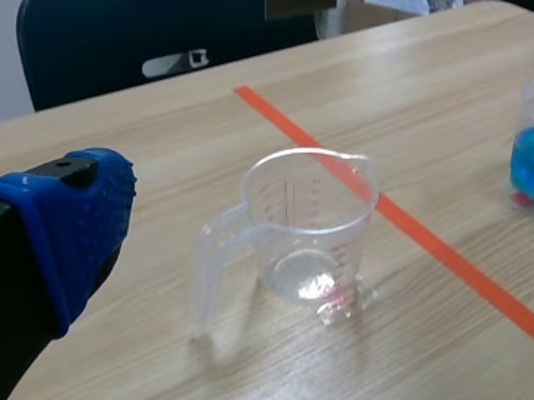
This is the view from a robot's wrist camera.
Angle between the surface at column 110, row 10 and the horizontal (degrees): 73
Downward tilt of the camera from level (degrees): 38
